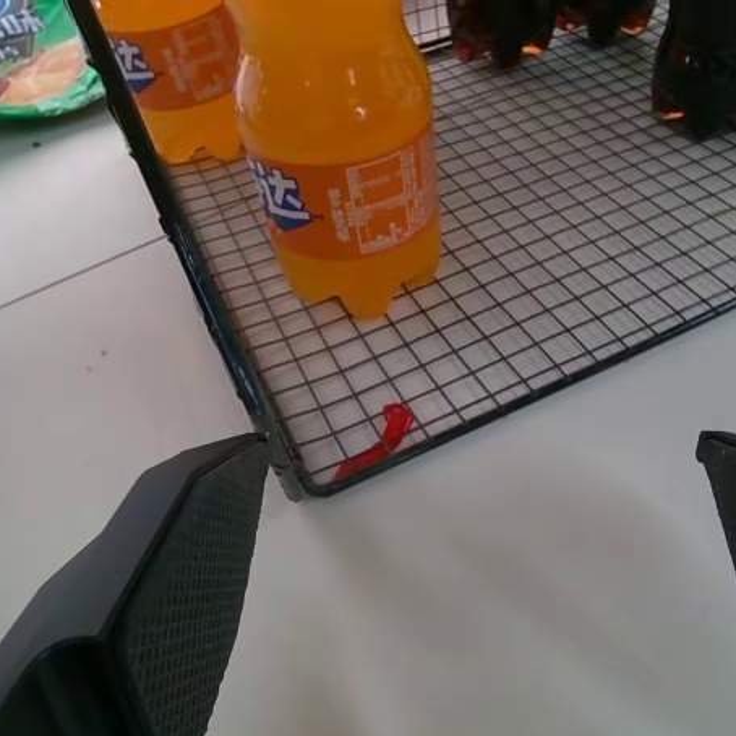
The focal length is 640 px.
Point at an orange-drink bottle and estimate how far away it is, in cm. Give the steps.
Pixel: (338, 146)
Edges: (250, 163), (435, 152)
Size in the image = sqrt((435 - 250)^2 + (163 - 152)^2) = 185 px
Physical size ≈ 5.9 cm
Depth = focal length * physical size / size in the image = 640 * 5.9 / 185 = 20.4 cm
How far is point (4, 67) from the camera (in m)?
0.369
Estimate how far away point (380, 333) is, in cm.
23.8
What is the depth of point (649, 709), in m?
0.143
